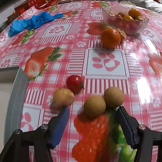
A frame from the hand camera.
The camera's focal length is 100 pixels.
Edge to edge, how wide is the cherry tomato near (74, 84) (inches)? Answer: 1.0 in
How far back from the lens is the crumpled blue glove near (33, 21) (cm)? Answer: 25.4 cm
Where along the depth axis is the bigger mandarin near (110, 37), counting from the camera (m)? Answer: 0.161 m
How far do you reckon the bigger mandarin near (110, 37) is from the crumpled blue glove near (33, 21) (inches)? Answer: 11.7 in
